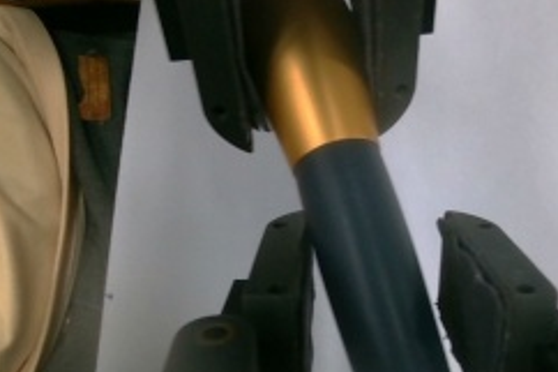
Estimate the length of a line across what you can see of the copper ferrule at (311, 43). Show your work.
Physical size ≈ 2.1 cm
Edges: (250, 63), (354, 30)
Size in pixels = √((354 - 250)² + (63 - 30)²) = 109 px
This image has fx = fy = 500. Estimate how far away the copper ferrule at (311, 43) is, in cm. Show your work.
Depth = focal length · physical size / size in pixels = 500 · 2.1 / 109 = 9.6 cm
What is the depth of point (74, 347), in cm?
28.1
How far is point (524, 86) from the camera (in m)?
0.19
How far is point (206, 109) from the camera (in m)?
0.10
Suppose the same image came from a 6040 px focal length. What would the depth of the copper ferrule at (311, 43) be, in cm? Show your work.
Depth = focal length · physical size / size in pixels = 6040 · 2.1 / 109 = 116.4 cm
